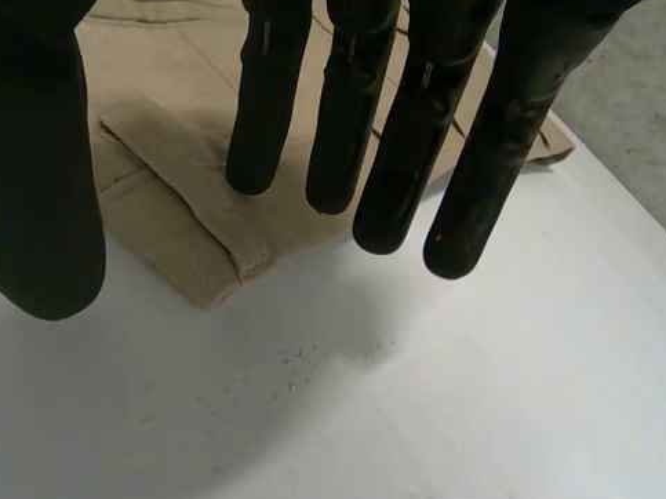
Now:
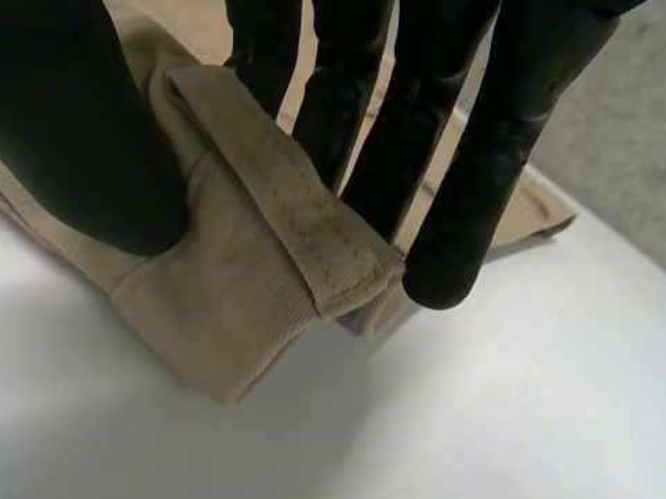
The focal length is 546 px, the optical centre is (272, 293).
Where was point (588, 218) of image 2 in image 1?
[584, 152]
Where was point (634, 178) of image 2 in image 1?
[637, 121]
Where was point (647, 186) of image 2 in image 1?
[647, 130]
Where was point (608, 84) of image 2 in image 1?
[628, 23]
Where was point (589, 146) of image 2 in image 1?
[599, 85]
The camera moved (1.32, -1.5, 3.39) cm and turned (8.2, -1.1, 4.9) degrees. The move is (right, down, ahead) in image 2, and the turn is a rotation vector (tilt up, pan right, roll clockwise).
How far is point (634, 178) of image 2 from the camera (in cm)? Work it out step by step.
In image 1: (637, 121)
Lens distortion: small
With the camera's turn undone = (637, 121) rotated by (-8.2, 1.1, -4.9) degrees = (626, 172)
Disparity in x = 626 - 634 = -8 px, too small to triangulate
Estimated depth ~ 52.6 cm
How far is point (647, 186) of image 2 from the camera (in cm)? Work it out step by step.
In image 1: (647, 130)
Lens distortion: small
With the camera's turn undone = (647, 130) rotated by (-8.2, 1.1, -4.9) degrees = (637, 180)
Disparity in x = 637 - 647 = -10 px
Pixels from centre = 637 - 272 = 365 px
Depth = (focal length * move right - pixels from centre * move ahead) / disparity = (546 * 1.32 - 365 * 3.39) / (-10) = (720.72 - 1237.35) / (-10) = -516.63 / (-10) = 51.7 cm
